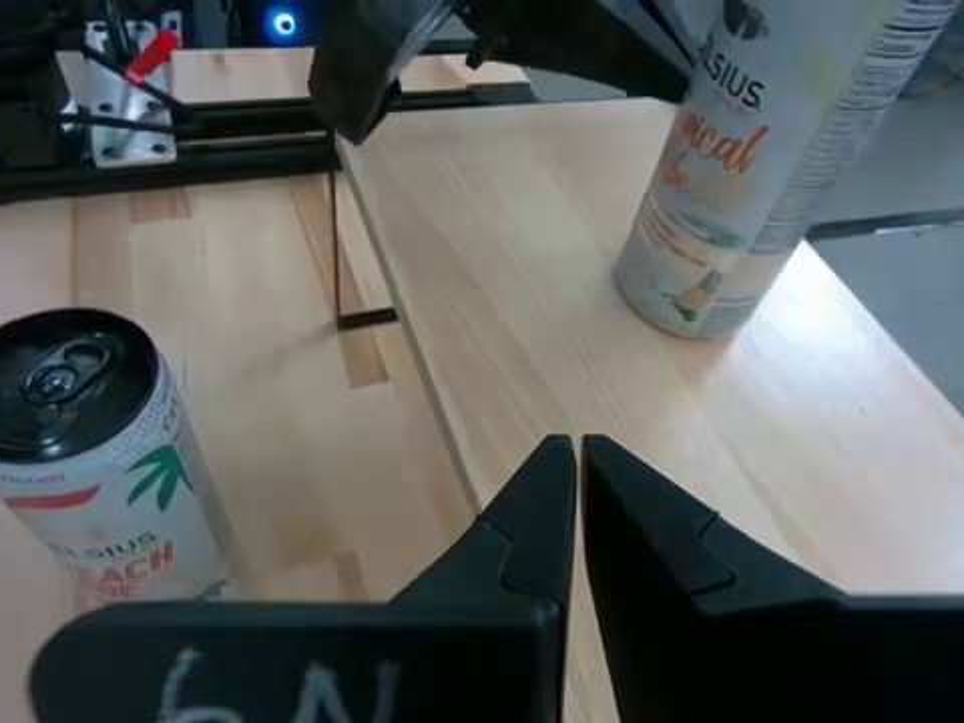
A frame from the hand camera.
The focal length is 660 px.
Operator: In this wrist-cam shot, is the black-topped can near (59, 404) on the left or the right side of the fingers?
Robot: left
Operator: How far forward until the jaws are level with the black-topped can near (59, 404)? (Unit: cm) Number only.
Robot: 7.1
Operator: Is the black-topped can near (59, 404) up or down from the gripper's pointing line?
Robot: down
